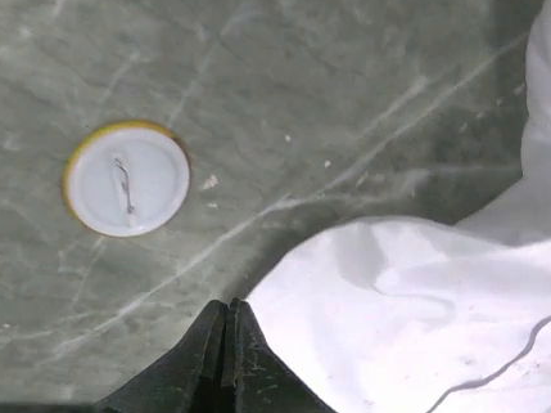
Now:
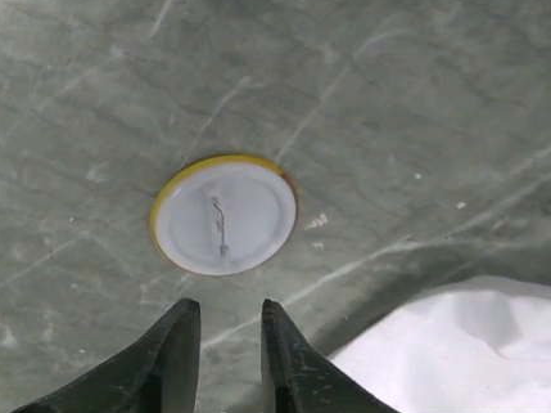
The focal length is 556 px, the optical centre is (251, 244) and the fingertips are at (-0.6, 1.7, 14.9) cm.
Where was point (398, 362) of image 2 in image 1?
[299, 314]
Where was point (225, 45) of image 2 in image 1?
[115, 25]
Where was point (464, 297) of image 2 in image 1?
[338, 236]
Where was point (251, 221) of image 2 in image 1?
[152, 183]
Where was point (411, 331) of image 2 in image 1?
[301, 278]
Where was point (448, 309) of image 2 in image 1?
[329, 252]
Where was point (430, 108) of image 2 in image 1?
[288, 78]
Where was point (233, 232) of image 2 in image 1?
[137, 194]
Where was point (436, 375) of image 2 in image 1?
[330, 324]
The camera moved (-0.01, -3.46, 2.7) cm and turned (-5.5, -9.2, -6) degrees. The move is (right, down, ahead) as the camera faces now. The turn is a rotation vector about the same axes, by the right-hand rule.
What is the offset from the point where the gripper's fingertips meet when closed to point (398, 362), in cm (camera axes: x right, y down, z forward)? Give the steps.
Match in image 1: (299, 314)
Lens distortion: small
Without the rotation = (299, 314) rotated by (5.5, 9.2, 6) degrees = (385, 271)
Disparity in y = 271 - 362 = -91 px
Pixels from centre = 271 - 244 = 27 px
Depth = (focal length · move down - pixels from centre · move ahead) / disparity = (556 · (-3.46) - 27 · 2.7) / (-91) = (-1923.76 - 72.9) / (-91) = -1996.66 / (-91) = 21.9 cm
Right of the camera = (x - centre x) · depth / focal length = (398 - 251) · 21.9 / 556 = 5.8 cm
Down from the camera = (y - centre y) · depth / focal length = (362 - 244) · 21.9 / 556 = 4.6 cm
Offset = (right, down, depth) - fingertips = (5.8, 4.6, 21.9) - (-0.6, 1.7, 14.9) = (6.4, 2.9, 7.0) cm
Between the fingers? no
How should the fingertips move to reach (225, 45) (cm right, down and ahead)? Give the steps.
Match in image 1: (115, 25)
Lens distortion: small
Without the rotation = (115, 25) rotated by (5.5, 9.2, 6) degrees = (230, -42)
Disparity in y = -42 - 45 = -87 px
Pixels from centre = -42 - 244 = -286 px
Depth = (focal length · move down - pixels from centre · move ahead) / disparity = (556 · (-3.46) - (-286) · 2.7) / (-87) = (-1923.76 - (-772.2)) / (-87) = -1151.56 / (-87) = 13.2 cm
Right of the camera = (x - centre x) · depth / focal length = (225 - 251) · 13.2 / 556 = -0.6 cm
Down from the camera = (y - centre y) · depth / focal length = (45 - 244) · 13.2 / 556 = -4.7 cm
Offset = (right, down, depth) - fingertips = (-0.6, -4.7, 13.2) - (-0.6, 1.7, 14.9) = (0.0, -6.4, -1.7) cm
Between the fingers? no
